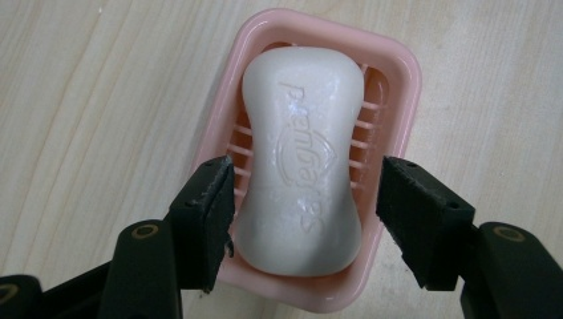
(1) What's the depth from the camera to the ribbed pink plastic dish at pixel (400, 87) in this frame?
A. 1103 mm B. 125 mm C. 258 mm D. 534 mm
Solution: B.
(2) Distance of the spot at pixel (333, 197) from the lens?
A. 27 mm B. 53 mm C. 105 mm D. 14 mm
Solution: C.
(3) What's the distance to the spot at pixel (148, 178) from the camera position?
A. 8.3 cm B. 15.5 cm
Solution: B.
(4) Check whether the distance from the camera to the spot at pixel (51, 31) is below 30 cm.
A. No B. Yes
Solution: B.
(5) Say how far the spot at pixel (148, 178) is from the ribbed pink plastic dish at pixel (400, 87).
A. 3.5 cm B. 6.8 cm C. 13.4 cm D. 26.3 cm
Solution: C.
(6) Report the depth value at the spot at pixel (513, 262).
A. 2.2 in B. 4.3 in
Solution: A.
